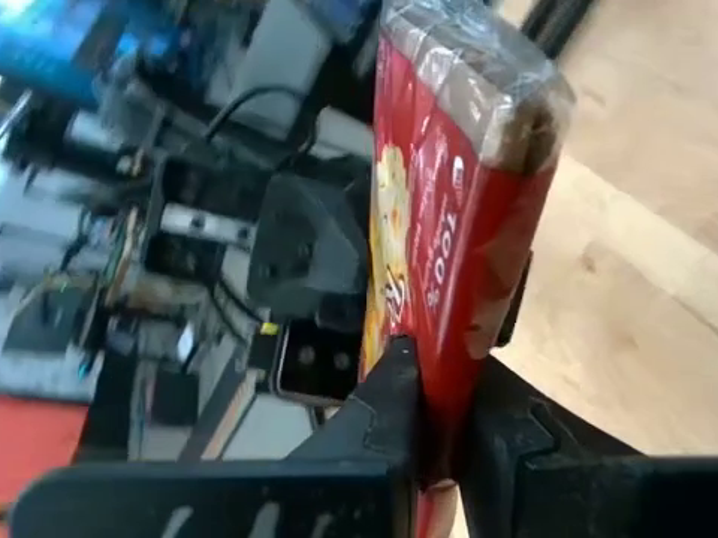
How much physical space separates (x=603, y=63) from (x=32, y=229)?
5.376 metres

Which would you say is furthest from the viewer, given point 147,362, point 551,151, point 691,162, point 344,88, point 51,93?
point 147,362

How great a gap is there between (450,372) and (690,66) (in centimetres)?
48.1

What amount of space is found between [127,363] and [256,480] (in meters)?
5.200

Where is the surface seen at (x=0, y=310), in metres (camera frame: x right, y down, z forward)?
(-3.221, 0.373, 4.568)

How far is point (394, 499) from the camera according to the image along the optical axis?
36 mm

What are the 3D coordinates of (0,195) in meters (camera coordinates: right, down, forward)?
(-3.264, -0.676, 4.639)

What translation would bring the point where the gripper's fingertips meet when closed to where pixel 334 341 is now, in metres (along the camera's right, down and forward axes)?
(-0.031, 0.018, 0.148)

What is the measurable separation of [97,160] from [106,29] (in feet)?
0.972

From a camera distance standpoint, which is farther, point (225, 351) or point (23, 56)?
point (225, 351)

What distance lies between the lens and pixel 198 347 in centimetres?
449.5

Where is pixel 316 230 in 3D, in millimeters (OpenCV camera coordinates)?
(-16, -15, 192)

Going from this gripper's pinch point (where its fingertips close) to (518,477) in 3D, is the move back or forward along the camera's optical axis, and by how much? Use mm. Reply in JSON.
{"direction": "back", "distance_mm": 50}

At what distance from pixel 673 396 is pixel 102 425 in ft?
17.498

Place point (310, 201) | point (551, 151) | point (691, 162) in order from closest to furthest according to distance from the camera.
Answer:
point (551, 151) → point (310, 201) → point (691, 162)

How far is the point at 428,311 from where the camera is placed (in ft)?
0.277

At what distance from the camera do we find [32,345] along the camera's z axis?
13.563 feet

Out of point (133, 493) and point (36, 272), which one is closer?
point (133, 493)

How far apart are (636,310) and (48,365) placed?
4.995 m

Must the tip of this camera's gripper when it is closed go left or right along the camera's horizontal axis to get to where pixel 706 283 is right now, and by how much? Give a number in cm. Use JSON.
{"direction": "right", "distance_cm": 25.2}

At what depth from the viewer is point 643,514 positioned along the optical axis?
3.4 centimetres

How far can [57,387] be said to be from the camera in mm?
4514

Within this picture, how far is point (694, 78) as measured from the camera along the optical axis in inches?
15.97

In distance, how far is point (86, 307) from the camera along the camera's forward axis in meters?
4.310

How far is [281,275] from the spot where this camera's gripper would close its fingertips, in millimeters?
110

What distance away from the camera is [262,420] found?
310.0 cm
